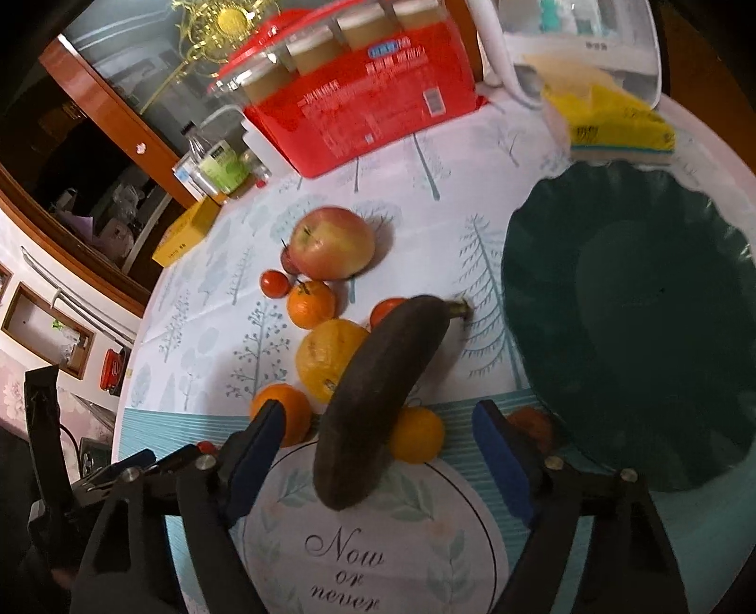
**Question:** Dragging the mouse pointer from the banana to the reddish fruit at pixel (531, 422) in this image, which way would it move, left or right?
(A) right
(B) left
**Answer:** (A) right

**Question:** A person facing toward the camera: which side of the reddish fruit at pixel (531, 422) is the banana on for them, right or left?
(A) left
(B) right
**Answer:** (B) right

